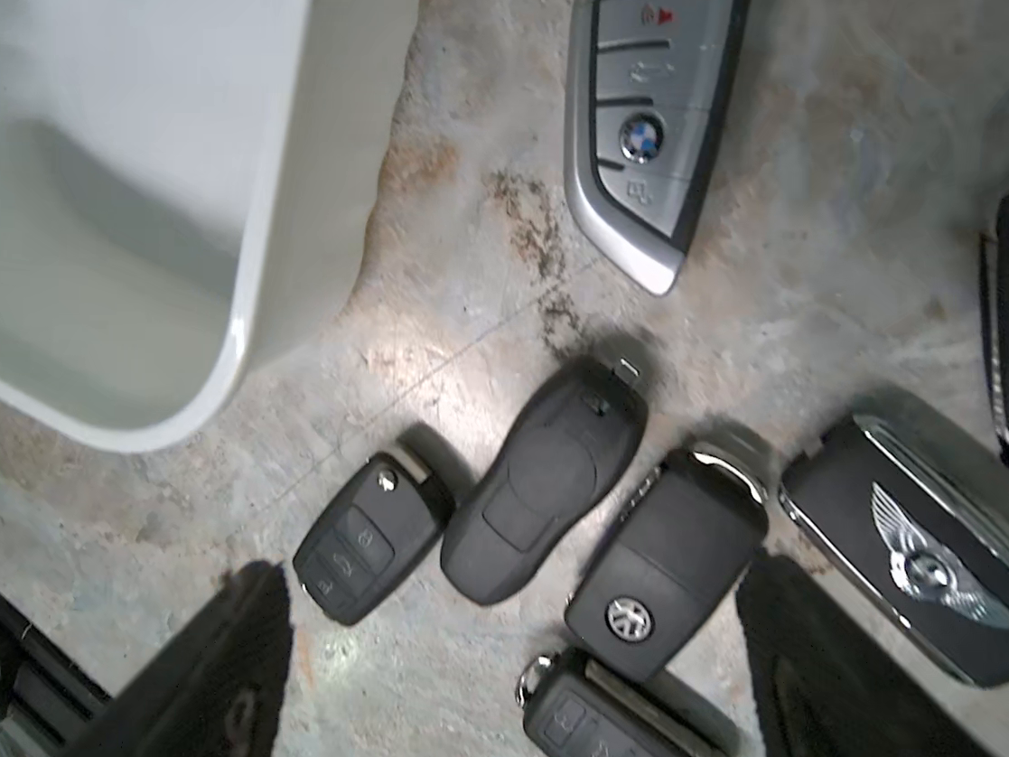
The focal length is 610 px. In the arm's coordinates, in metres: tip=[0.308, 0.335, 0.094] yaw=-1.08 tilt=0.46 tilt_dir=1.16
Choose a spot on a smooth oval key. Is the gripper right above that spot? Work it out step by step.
Smooth oval key: at (541, 493)
Going straight down, the gripper lands at: (581, 512)
Error right in the image ≈ -0.011 m
Error up in the image ≈ 0.003 m
Image right, in the arm's axes = (cos(yaw), sin(yaw)) = (cos(-1.08), sin(-1.08)) = (0.471, -0.882)
Image up, in the arm's axes = (-sin(yaw), cos(yaw)) = (0.882, 0.471)
Move = error right · image right + error up · image up = -0.011 · (0.471, -0.882) + 0.003 · (0.882, 0.471) = (-0.003, 0.011) m
Target = tip + move = (0.308, 0.335) + (-0.003, 0.011) = (0.305, 0.346) m
Length of the move = √((-0.003)² + 0.011²) = 0.011 m
Lined up (within 0.02 m)? 0.011 < 0.02, so yes
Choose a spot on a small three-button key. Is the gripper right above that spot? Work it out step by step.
Small three-button key: at (361, 547)
Going straight down, the gripper lands at: (581, 512)
Error right in the image ≈ -0.068 m
Error up in the image ≈ -0.021 m
Image right, in the arm's axes = (cos(yaw), sin(yaw)) = (cos(-1.08), sin(-1.08)) = (0.471, -0.882)
Image up, in the arm's axes = (-sin(yaw), cos(yaw)) = (0.882, 0.471)
Move = error right · image right + error up · image up = -0.068 · (0.471, -0.882) + (-0.021) · (0.882, 0.471) = (-0.051, 0.050) m
Target = tip + move = (0.308, 0.335) + (-0.051, 0.050) = (0.257, 0.385) m
Length of the move = √((-0.051)² + 0.050²) = 0.071 m
Lined up (within 0.02 m)? 0.071 ≥ 0.02, so no
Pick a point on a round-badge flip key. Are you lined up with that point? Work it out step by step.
Round-badge flip key: at (657, 574)
Going straight down, the gripper lands at: (581, 512)
Error right in the image ≈ 0.020 m
Error up in the image ≈ -0.015 m
Image right, in the arm's axes = (cos(yaw), sin(yaw)) = (cos(-1.08), sin(-1.08)) = (0.471, -0.882)
Image up, in the arm's axes = (-sin(yaw), cos(yaw)) = (0.882, 0.471)
Move = error right · image right + error up · image up = 0.020 · (0.471, -0.882) + (-0.015) · (0.882, 0.471) = (-0.004, -0.025) m
Target = tip + move = (0.308, 0.335) + (-0.004, -0.025) = (0.304, 0.310) m
Length of the move = √((-0.004)² + (-0.025)²) = 0.025 m
Lined up (within 0.02 m)? 0.025 ≥ 0.02, so no
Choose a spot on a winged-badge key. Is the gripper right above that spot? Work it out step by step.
Winged-badge key: at (929, 554)
Going straight down, the gripper lands at: (581, 512)
Error right in the image ≈ 0.080 m
Error up in the image ≈ -0.001 m
Image right, in the arm's axes = (cos(yaw), sin(yaw)) = (cos(-1.08), sin(-1.08)) = (0.471, -0.882)
Image up, in the arm's axes = (-sin(yaw), cos(yaw)) = (0.882, 0.471)
Move = error right · image right + error up · image up = 0.080 · (0.471, -0.882) + (-0.001) · (0.882, 0.471) = (0.037, -0.071) m
Target = tip + move = (0.308, 0.335) + (0.037, -0.071) = (0.345, 0.264) m
Length of the move = √(0.037² + (-0.071)²) = 0.080 m
Lined up (within 0.02 m)? 0.080 ≥ 0.02, so no
